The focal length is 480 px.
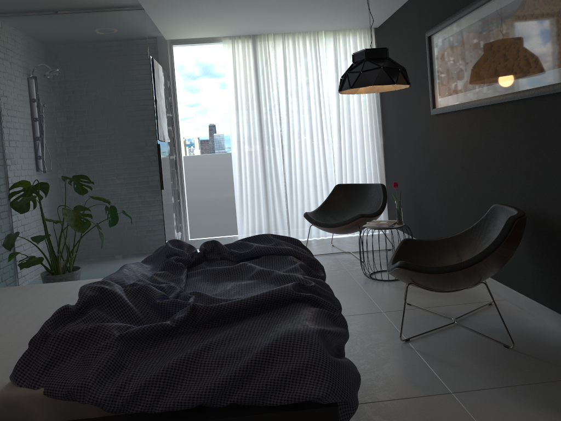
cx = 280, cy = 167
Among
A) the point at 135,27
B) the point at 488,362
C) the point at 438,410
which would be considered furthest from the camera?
the point at 135,27

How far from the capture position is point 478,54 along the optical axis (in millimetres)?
3405

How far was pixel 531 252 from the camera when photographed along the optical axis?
297 cm

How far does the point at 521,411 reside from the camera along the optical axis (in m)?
1.99

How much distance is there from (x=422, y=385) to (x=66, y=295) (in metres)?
1.89

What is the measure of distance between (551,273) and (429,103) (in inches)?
78.3

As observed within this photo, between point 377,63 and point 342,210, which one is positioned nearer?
point 377,63

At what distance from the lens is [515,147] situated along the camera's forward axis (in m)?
3.05

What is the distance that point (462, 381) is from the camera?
2.26 meters

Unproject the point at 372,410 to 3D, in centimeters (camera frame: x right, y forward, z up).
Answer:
(39, 208, -105)

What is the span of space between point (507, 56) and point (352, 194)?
258 cm

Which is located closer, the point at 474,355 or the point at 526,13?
the point at 474,355

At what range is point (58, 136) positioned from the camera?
4.51 m

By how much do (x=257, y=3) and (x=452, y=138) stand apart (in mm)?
2109

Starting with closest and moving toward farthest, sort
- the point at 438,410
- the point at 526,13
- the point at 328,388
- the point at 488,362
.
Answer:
the point at 328,388 < the point at 438,410 < the point at 488,362 < the point at 526,13

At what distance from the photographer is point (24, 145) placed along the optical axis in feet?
14.7

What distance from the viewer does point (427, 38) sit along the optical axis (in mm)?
4204

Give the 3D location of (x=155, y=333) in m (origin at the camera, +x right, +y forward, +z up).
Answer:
(-0.45, 1.75, -0.60)

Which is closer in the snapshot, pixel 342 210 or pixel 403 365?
pixel 403 365

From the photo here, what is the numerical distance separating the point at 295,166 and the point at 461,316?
309 centimetres

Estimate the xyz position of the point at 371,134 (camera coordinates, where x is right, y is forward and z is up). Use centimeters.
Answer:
(110, 589, 40)

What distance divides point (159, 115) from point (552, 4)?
345 centimetres

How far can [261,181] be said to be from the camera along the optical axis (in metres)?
5.84
